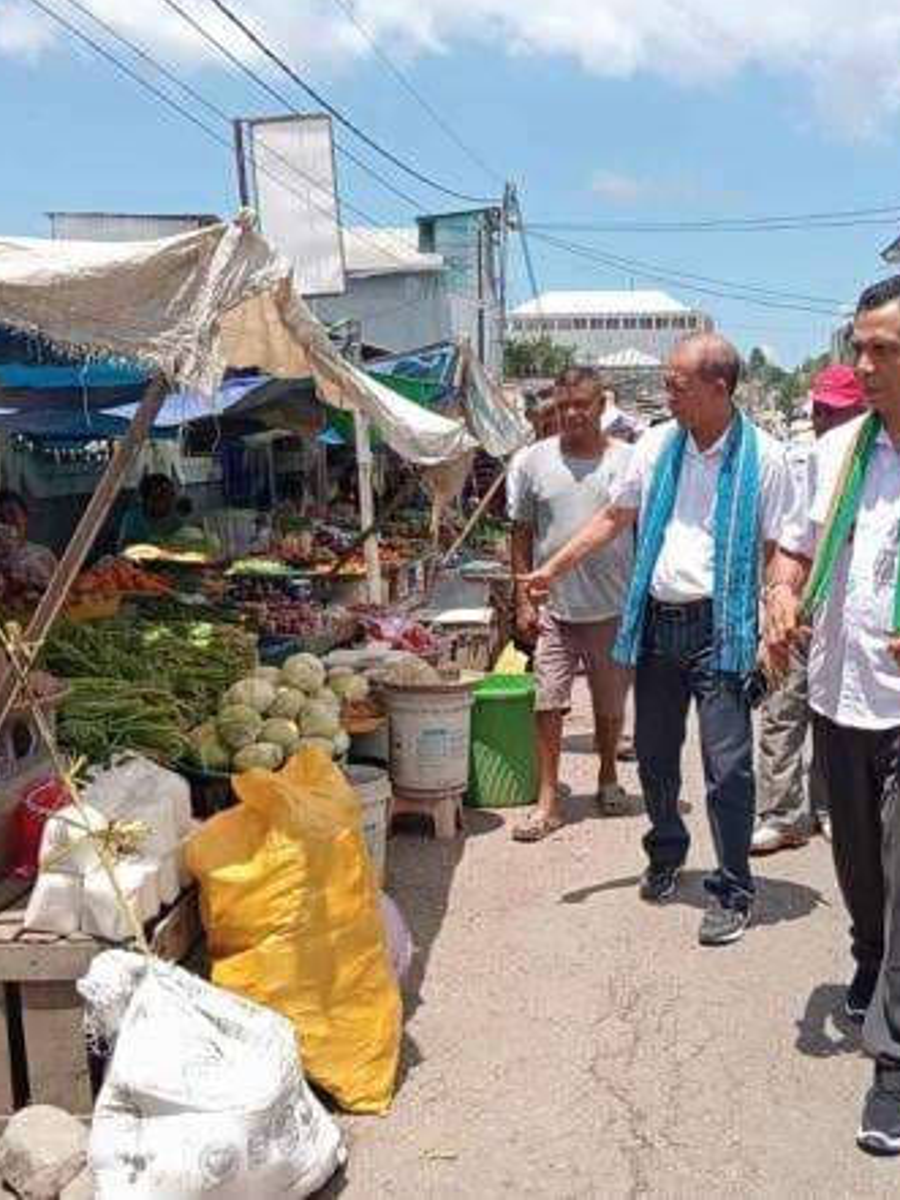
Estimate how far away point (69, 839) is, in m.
3.31
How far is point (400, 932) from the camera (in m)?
3.96
